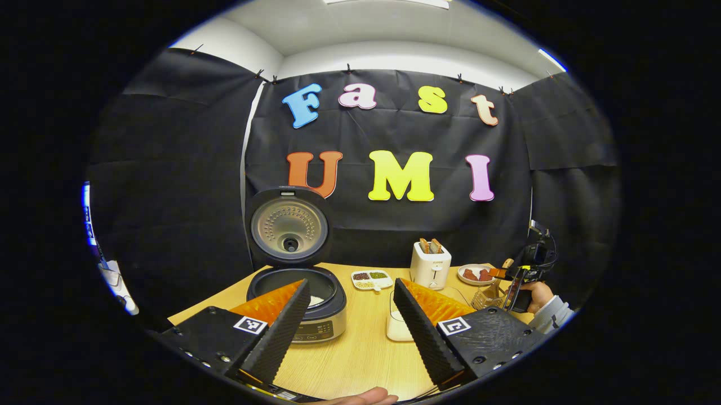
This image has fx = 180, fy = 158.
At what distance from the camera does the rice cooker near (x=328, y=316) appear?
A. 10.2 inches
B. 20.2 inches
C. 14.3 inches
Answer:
A
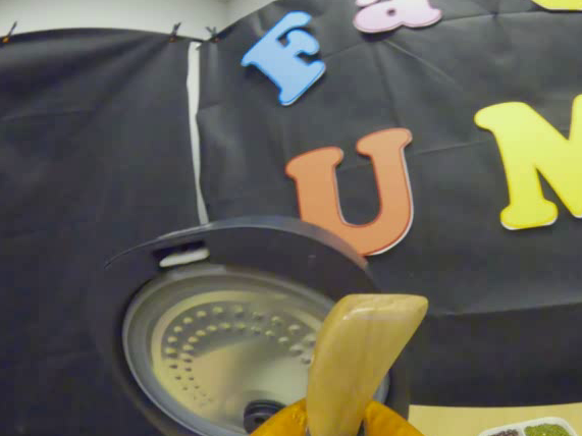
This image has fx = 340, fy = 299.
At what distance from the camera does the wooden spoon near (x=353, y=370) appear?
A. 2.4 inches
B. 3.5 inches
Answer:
B
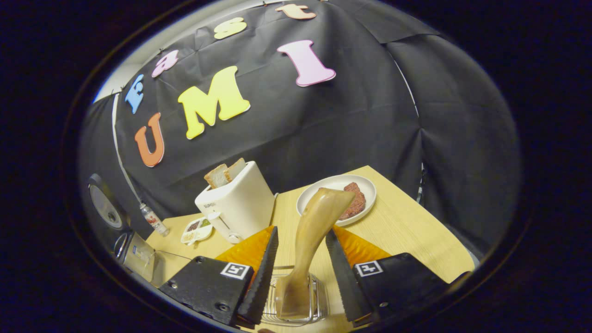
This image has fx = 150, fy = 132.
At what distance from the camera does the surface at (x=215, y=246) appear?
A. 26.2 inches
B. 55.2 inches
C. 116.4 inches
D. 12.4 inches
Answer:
D
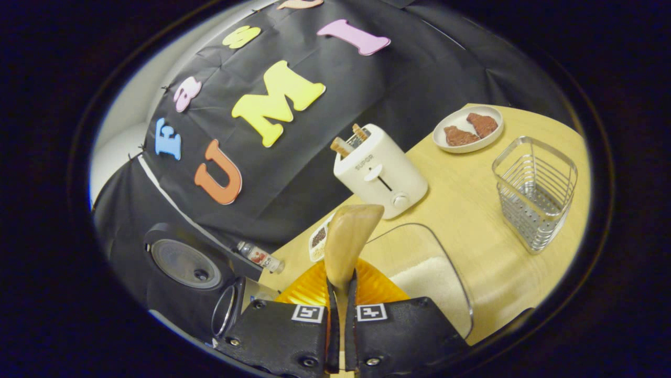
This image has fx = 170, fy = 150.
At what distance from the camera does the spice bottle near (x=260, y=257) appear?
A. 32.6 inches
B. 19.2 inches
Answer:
B
